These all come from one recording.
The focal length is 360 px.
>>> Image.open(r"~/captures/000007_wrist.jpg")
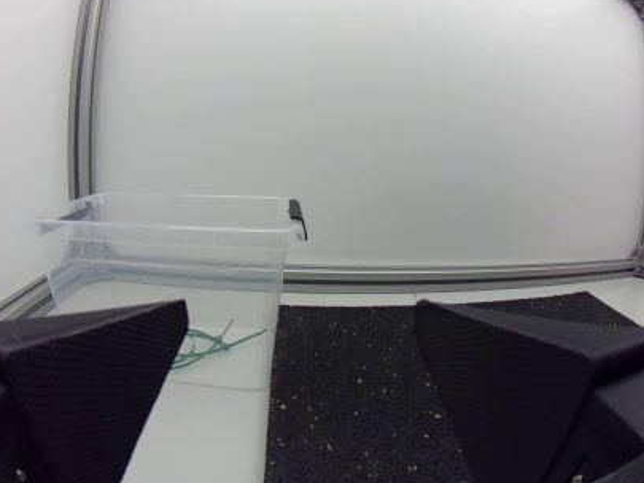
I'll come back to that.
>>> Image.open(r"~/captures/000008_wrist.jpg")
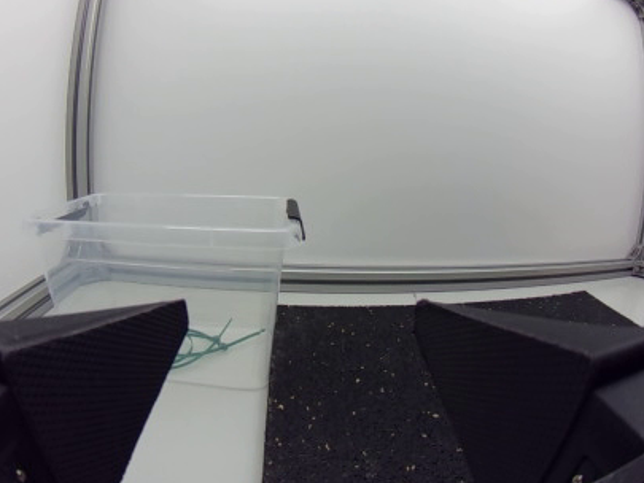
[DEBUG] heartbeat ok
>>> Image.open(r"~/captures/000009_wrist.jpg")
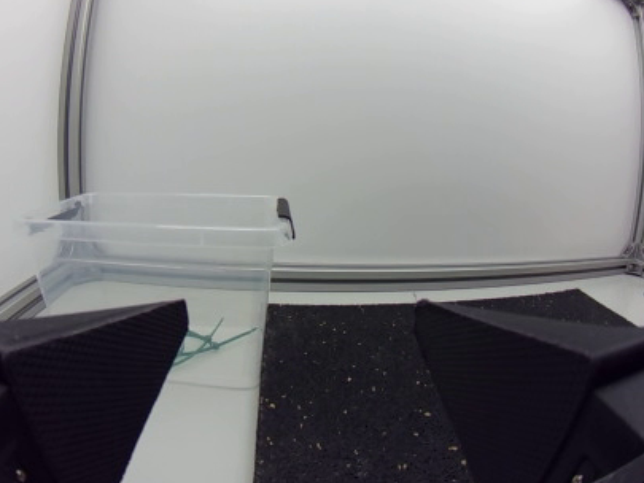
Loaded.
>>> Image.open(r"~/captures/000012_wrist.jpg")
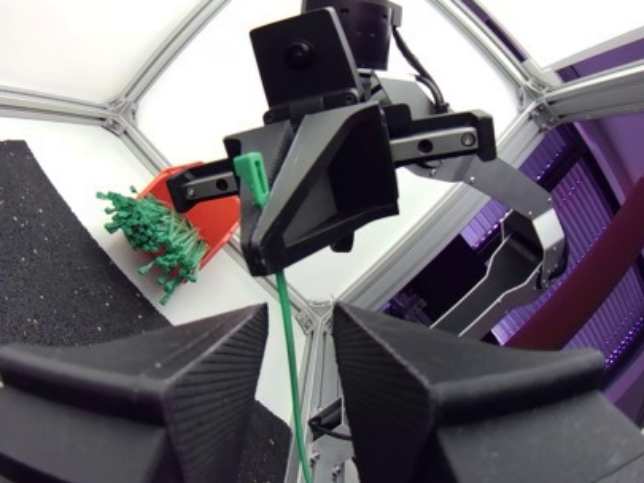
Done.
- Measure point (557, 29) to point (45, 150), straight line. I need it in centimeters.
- Roughly 94.1 centimetres
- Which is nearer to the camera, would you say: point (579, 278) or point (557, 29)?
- Point (557, 29)
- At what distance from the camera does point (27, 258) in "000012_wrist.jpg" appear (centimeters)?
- Roughly 29.4 centimetres
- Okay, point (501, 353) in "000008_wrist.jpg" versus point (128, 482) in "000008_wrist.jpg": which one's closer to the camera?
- Point (501, 353) in "000008_wrist.jpg"
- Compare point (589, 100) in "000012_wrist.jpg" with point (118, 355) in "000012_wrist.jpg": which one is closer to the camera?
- Point (118, 355) in "000012_wrist.jpg"
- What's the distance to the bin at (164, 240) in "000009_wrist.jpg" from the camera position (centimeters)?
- Roughly 27.2 centimetres
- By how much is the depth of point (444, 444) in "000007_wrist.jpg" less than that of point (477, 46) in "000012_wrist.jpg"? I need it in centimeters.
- 43.9 centimetres
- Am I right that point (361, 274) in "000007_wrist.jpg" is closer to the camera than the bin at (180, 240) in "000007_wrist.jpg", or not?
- No
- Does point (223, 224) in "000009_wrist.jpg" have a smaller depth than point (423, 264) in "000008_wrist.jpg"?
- Yes
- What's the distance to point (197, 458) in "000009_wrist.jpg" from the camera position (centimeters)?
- Roughly 24.5 centimetres
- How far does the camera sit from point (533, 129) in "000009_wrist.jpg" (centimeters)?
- Roughly 63.2 centimetres
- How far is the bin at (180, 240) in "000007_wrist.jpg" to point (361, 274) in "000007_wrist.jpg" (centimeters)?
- Roughly 39.1 centimetres
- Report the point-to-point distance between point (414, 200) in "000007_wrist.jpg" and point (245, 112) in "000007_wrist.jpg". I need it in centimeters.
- Roughly 33.6 centimetres
